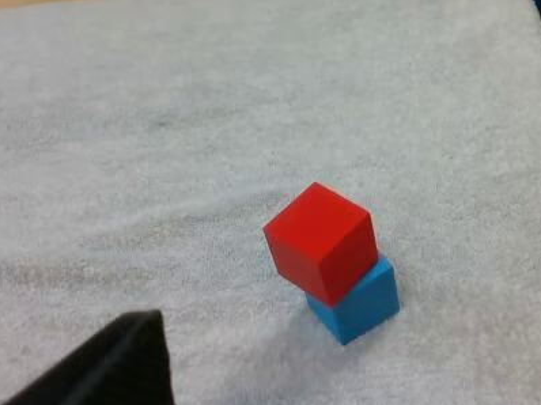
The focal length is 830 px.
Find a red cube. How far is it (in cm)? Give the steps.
Pixel: (321, 238)
Edge pixels: (287, 279), (358, 205)
Span in the image = √((358 - 287)² + (279 - 205)²) = 103 px
Real span ≈ 5.3 cm
Distance from the camera = focal length · real span / span in the image = 830 · 5.3 / 103 = 42.7 cm
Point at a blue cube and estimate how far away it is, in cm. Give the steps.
Pixel: (370, 303)
Edge pixels: (322, 321), (394, 282)
Span in the image = √((394 - 322)² + (321 - 282)²) = 82 px
Real span ≈ 4.3 cm
Distance from the camera = focal length · real span / span in the image = 830 · 4.3 / 82 = 43.5 cm
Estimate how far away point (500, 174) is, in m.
0.519
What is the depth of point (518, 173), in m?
0.519
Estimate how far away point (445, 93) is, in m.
0.585
